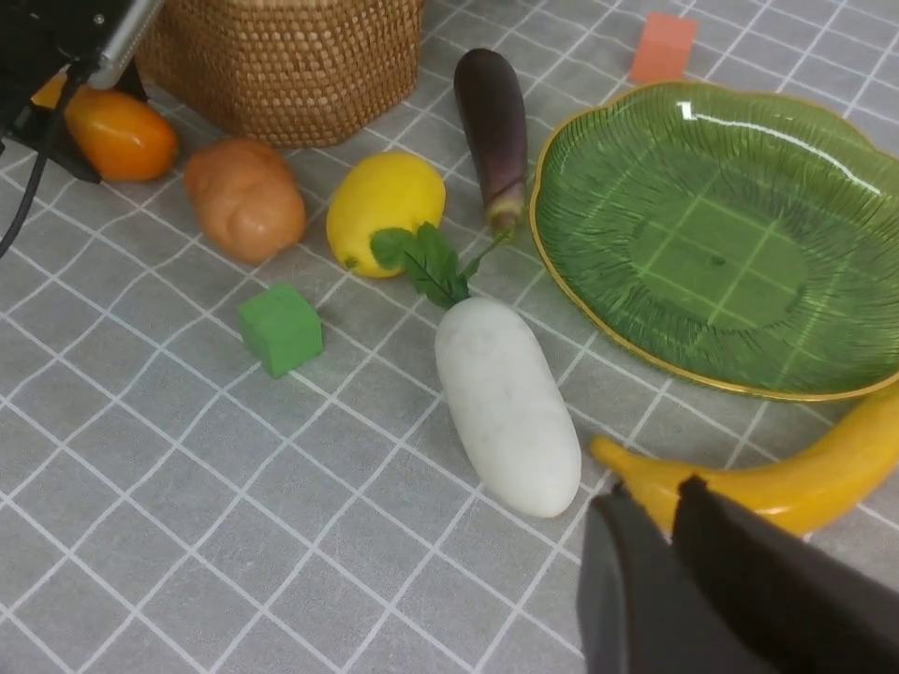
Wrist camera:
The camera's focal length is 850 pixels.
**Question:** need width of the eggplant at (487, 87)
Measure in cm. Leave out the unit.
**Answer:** 3.8

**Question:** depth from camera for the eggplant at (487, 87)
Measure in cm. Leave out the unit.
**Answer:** 58.1

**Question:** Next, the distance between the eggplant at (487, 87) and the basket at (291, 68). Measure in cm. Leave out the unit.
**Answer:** 13.9

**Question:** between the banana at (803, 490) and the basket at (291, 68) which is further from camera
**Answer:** basket

